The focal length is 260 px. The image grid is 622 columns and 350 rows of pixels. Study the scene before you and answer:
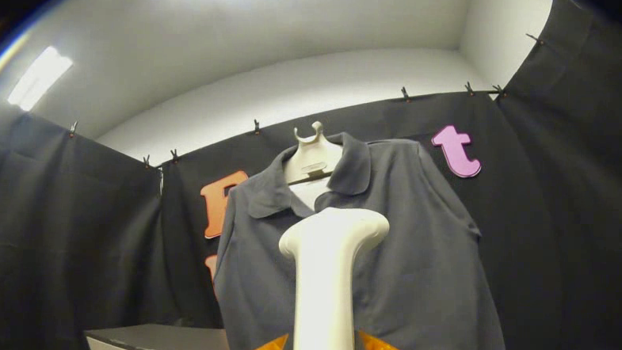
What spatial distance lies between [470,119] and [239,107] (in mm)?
1837

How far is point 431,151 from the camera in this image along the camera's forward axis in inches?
41.62

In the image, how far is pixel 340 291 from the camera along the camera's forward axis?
12.2 centimetres

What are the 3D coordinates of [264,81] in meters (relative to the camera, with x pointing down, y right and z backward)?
(-1.061, -0.445, -2.343)

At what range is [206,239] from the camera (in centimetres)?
121.2

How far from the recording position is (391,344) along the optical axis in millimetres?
275

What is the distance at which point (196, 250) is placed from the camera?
121.0cm

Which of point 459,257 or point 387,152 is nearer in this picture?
point 459,257

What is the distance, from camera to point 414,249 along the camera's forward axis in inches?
13.58

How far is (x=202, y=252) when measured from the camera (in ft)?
3.899

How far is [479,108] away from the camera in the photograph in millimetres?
1116

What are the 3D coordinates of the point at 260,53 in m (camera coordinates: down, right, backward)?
(-1.406, -0.493, -2.270)

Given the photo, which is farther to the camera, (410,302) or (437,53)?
(437,53)

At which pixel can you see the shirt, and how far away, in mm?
(386, 265), 345 mm

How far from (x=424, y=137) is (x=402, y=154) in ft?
2.487

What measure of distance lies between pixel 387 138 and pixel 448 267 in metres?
0.926

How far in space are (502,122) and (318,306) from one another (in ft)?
4.591

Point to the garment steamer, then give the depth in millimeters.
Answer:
(326, 305), 112 millimeters

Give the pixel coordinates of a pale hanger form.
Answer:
(313, 158)

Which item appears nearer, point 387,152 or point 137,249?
point 387,152
